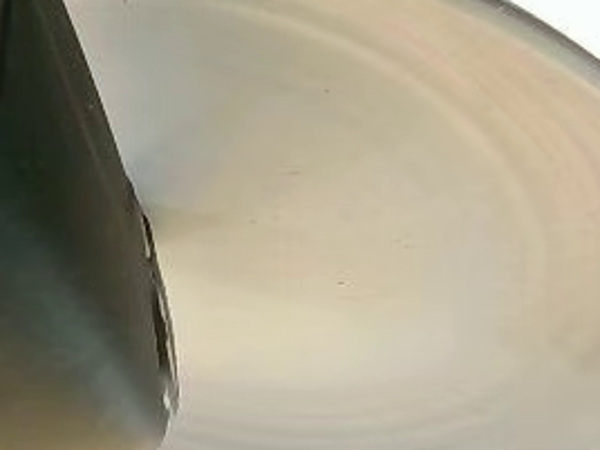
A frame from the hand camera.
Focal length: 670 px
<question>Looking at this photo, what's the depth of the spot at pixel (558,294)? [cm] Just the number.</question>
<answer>13.9</answer>
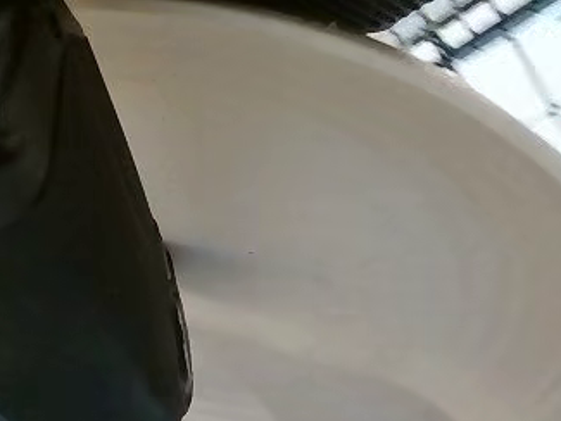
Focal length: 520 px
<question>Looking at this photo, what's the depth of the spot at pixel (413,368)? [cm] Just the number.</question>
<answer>15.5</answer>
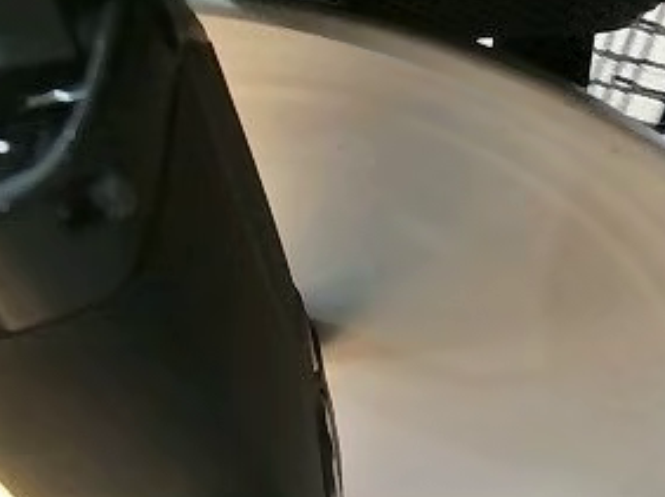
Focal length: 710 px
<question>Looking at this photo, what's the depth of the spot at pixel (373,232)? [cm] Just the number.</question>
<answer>11.5</answer>
